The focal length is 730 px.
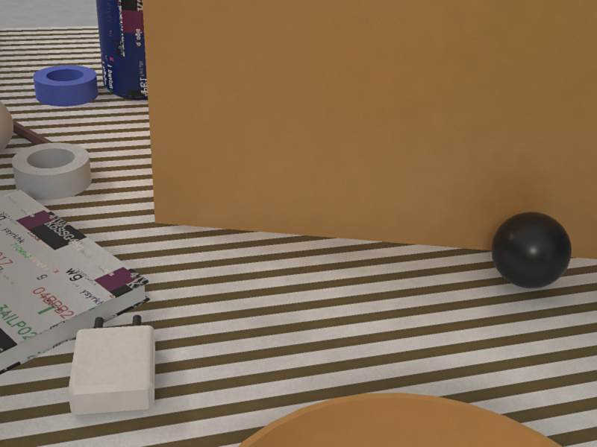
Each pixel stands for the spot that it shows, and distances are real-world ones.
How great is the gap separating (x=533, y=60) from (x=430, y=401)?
0.689 ft

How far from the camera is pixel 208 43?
0.41 m

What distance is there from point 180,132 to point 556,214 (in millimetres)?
237

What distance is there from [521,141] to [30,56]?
0.53m

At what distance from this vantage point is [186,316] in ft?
1.29

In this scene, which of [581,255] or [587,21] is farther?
[581,255]

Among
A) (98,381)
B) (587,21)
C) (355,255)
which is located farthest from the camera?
(355,255)

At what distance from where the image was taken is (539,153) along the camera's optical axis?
0.43 m

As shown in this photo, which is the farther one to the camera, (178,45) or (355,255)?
(355,255)

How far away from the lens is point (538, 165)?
17.17 inches

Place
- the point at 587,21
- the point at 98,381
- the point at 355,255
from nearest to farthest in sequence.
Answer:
1. the point at 98,381
2. the point at 587,21
3. the point at 355,255

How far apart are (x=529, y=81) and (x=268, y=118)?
15.1 centimetres

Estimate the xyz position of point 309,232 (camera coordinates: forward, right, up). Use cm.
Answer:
(47.2, 0.7, -0.6)

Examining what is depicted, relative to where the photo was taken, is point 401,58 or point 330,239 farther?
point 330,239

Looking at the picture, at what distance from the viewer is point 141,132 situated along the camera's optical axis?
0.60 metres

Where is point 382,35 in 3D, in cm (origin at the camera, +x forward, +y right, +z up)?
(40.3, 4.6, 10.4)

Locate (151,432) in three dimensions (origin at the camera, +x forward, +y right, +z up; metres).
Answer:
(0.323, -0.065, -0.093)

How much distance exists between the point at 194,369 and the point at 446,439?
130mm

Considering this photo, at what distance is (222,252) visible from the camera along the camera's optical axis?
1.479 ft

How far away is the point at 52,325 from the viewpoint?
1.187 feet

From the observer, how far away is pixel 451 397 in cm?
35.2

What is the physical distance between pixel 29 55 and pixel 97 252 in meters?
0.41

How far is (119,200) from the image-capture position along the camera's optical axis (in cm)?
50.0
